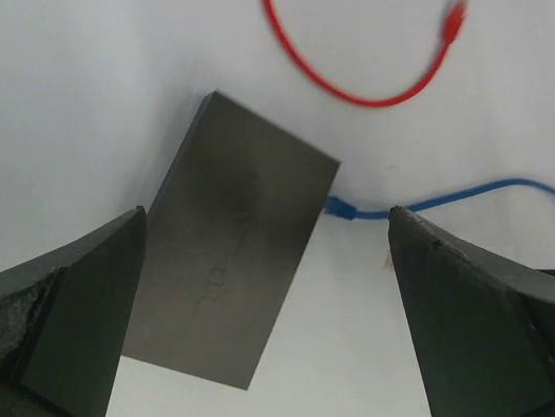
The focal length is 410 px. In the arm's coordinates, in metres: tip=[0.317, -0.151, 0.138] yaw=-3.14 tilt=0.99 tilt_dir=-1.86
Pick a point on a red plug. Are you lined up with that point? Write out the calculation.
Red plug: pixel (456, 16)
Where the gripper would land if it went straight down: (198, 205)
Error right in the picture ≈ 0.224 m
Error up in the picture ≈ 0.156 m
Picture right, in the arm's axes = (cos(yaw), sin(yaw)) = (cos(-3.14), sin(-3.14)) = (-1.000, -0.002)
Picture up, in the arm's axes = (-sin(yaw), cos(yaw)) = (0.002, -1.000)
Move = error right * picture right + error up * picture up = 0.224 * (-1.000, -0.002) + 0.156 * (0.002, -1.000) = (-0.224, -0.156) m
Target = tip + move = (0.317, -0.151) + (-0.224, -0.156) = (0.093, -0.307) m
Distance to move = sqrt((-0.224)^2 + (-0.156)^2) = 0.273 m
Lined up (within 0.02 m)? 0.273 >= 0.02, so no
